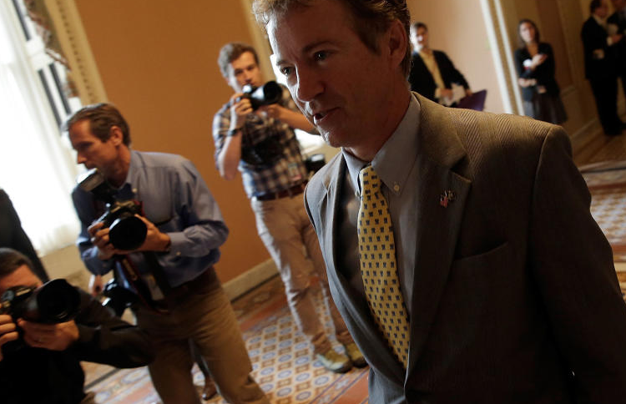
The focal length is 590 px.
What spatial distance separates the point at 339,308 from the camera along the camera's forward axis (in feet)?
3.64

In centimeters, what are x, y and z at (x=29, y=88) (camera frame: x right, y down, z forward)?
(-198, -80, 419)

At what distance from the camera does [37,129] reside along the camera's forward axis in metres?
4.15

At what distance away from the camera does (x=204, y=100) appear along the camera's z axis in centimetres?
482

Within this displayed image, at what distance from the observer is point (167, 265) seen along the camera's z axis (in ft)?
7.05

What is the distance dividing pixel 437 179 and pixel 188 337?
157 centimetres

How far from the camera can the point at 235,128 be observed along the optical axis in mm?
2854

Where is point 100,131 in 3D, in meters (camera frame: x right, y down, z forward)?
(-0.75, -0.25, 2.11)

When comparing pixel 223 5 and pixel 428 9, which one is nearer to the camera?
pixel 223 5

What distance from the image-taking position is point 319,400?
2.84 metres

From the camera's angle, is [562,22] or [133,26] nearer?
[133,26]

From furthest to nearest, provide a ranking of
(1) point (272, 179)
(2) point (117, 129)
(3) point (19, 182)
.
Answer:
(3) point (19, 182)
(1) point (272, 179)
(2) point (117, 129)

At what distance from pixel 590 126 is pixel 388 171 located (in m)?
7.45

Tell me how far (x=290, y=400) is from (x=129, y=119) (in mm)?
2421

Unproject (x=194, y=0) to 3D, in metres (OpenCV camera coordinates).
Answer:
(-0.95, -1.63, 4.80)

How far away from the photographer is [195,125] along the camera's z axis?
474 cm

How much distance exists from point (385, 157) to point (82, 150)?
1.50 meters

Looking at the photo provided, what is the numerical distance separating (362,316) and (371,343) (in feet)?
0.17

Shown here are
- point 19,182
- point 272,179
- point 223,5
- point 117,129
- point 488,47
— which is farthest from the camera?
point 488,47

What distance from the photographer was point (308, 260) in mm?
3147

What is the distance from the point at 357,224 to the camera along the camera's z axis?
99cm

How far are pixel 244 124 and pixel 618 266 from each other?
2250 millimetres

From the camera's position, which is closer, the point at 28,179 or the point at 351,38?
the point at 351,38
